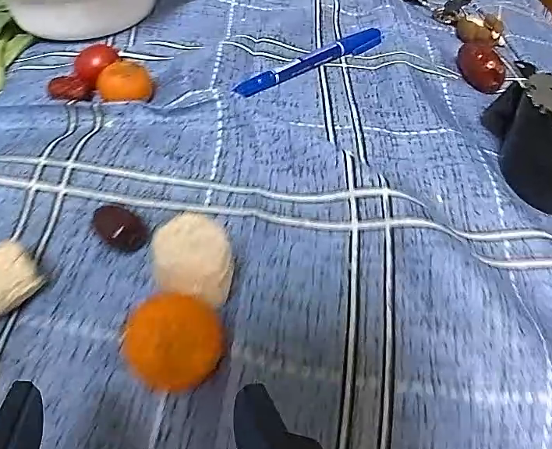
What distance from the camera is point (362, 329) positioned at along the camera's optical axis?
18.6 cm

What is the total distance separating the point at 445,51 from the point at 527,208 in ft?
0.53

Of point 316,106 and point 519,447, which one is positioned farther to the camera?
point 316,106

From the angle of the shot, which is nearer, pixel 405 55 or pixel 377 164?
pixel 377 164

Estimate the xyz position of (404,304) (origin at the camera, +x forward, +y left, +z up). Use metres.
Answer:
(0.193, -0.055, -0.032)

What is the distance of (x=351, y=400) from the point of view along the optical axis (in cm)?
16.6

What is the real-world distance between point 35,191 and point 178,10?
21.4cm

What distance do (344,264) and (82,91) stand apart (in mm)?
183

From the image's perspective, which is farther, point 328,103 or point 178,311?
point 328,103

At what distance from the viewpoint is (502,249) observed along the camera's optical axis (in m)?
0.21

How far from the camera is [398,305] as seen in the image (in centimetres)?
19.3

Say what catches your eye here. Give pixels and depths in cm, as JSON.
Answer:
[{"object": "blue pen", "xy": [307, 62], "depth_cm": 30.2}, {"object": "pale chunk", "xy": [192, 257], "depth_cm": 16.8}, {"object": "white bowl", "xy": [81, 3], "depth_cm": 28.2}]

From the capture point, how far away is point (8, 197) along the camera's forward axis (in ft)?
0.70

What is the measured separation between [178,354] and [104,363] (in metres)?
0.04

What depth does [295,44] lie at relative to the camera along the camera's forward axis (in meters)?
0.33

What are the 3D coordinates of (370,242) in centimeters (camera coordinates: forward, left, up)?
(21.0, -4.2, -0.7)

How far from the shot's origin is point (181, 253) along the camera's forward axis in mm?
168

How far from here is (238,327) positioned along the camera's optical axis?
0.18m
